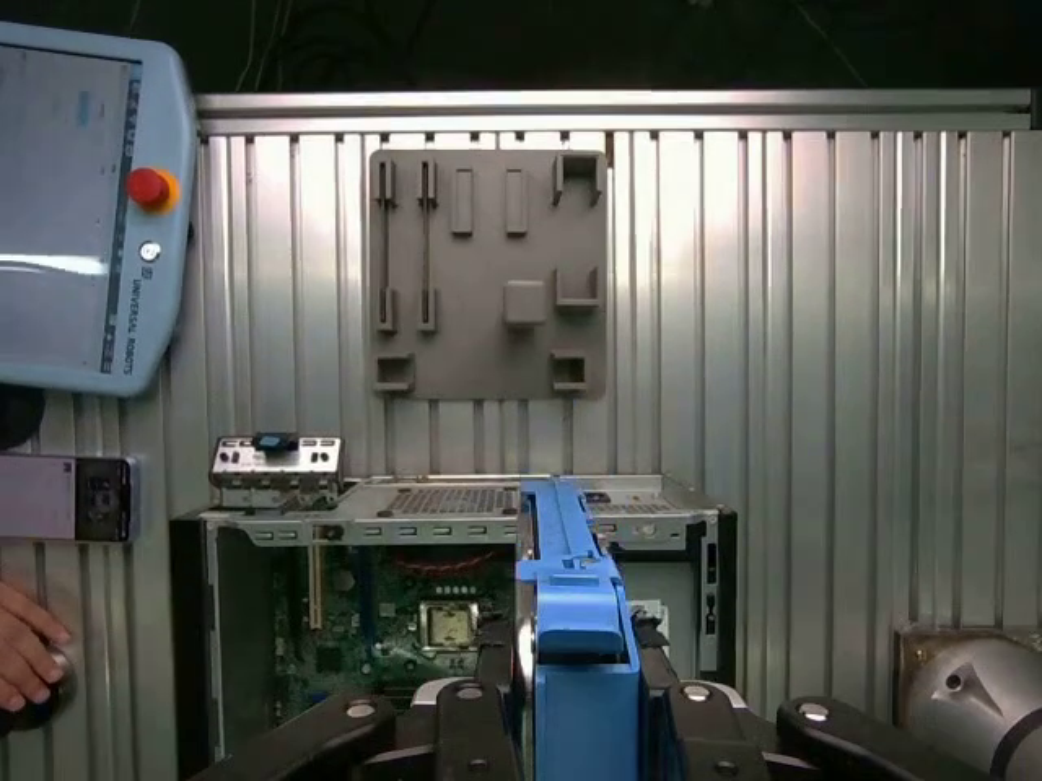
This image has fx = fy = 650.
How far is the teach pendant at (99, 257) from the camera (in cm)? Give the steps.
True size ≈ 29.5 cm
Edges: (99, 34), (99, 392)
Size in the image = 392 - 34 = 358 px
Distance = focal length * true size / size in the image = 650 * 29.5 / 358 = 53.6 cm
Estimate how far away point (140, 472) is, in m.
0.572
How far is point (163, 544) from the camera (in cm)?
57.5
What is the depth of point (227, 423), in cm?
57.2
